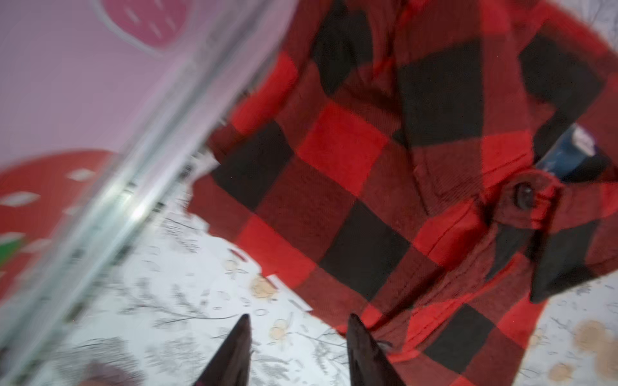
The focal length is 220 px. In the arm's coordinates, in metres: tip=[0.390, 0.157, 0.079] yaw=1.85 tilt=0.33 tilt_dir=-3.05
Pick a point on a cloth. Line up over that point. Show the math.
Cloth: at (376, 187)
Where the gripper would land: (294, 257)
Offset right in the image: about 0.043 m
Offset up in the image: about 0.054 m
Image right, in the arm's axes = (cos(yaw), sin(yaw)) = (cos(1.85), sin(1.85)) = (-0.276, 0.961)
Image up, in the arm's axes = (-sin(yaw), cos(yaw)) = (-0.961, -0.276)
Move = offset right * image right + offset up * image up = 0.043 * (-0.276, 0.961) + 0.054 * (-0.961, -0.276) = (-0.064, 0.026) m
Target = tip + move = (0.390, 0.157) + (-0.064, 0.026) = (0.326, 0.183) m
Length of the move = sqrt((-0.064)^2 + 0.026^2) = 0.069 m
Lined up to begin with (within 0.02 m)? 0.069 >= 0.02, so no
